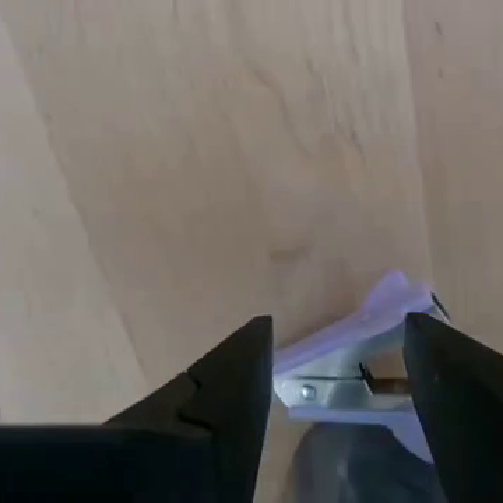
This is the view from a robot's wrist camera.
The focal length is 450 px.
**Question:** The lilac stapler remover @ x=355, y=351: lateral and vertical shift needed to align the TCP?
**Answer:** Slide 0.6 cm to the right and 1.1 cm down.

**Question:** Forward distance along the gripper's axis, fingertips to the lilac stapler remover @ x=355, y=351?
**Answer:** 0.8 cm more.

